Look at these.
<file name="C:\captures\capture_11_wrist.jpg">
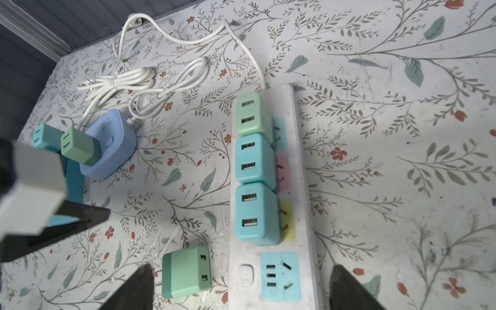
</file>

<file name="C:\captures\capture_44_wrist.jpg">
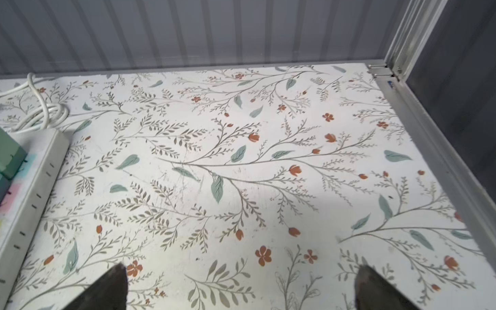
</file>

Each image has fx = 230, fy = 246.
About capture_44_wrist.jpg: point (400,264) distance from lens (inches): 9
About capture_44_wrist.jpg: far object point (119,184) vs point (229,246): point (119,184)
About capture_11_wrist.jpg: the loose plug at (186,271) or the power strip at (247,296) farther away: loose plug
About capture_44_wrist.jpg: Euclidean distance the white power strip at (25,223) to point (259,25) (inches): 17
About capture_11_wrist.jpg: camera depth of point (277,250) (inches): 8
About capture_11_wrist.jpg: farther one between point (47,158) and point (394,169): point (394,169)
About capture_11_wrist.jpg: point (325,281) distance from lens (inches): 8
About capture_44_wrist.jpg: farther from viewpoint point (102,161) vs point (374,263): point (102,161)
